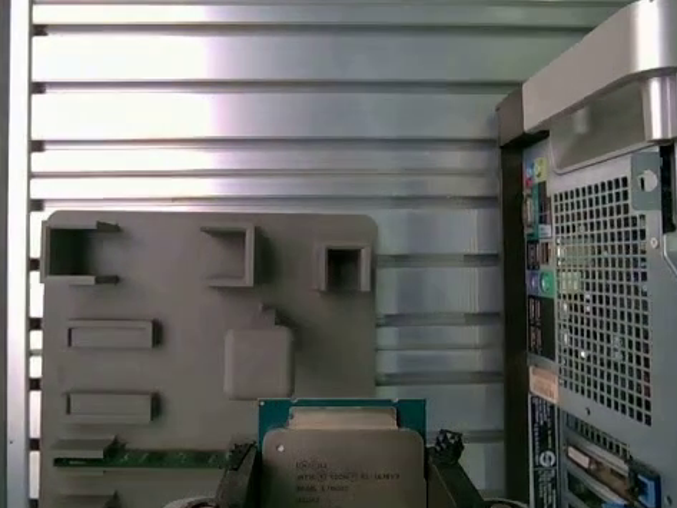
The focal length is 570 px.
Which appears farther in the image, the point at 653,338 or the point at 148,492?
the point at 148,492

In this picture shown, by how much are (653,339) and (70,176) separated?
0.350 m

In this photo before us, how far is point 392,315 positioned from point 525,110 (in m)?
0.155

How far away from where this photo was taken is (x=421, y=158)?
0.390m

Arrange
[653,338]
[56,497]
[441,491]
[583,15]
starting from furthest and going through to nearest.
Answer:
[583,15] > [56,497] > [653,338] > [441,491]

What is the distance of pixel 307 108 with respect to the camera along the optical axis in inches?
15.11

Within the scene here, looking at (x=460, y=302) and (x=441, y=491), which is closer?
(x=441, y=491)

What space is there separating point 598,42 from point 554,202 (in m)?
0.103

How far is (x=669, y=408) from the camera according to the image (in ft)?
0.776

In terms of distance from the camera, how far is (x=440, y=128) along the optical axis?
0.391 metres

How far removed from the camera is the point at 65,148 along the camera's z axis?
1.226 feet

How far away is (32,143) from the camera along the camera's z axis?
1.219ft

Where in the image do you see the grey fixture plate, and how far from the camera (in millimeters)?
(211,352), 370 millimeters

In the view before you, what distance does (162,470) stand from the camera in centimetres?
36.4

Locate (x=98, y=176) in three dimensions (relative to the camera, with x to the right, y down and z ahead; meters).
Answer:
(-0.162, -0.052, 0.373)

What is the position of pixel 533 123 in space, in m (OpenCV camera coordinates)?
(0.110, -0.074, 0.327)

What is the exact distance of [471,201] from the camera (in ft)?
1.290

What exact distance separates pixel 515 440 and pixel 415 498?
253 mm

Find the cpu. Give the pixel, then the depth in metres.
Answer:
(341,500), 0.148 metres
